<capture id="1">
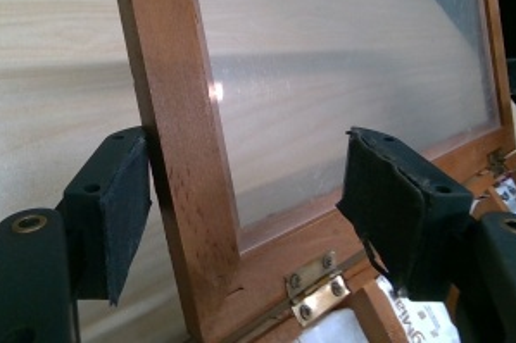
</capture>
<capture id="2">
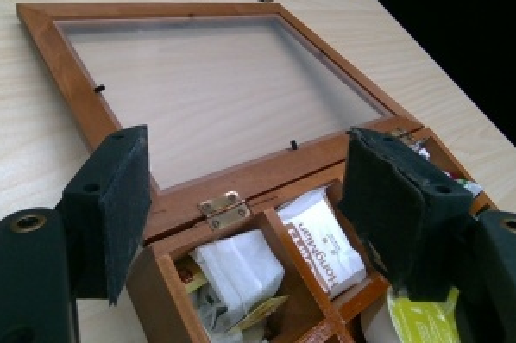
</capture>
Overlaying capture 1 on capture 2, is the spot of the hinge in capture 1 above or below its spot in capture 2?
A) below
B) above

A

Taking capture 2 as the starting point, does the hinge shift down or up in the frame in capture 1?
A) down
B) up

A

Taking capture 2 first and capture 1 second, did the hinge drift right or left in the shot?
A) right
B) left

A

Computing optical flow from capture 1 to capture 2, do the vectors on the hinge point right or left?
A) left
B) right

A

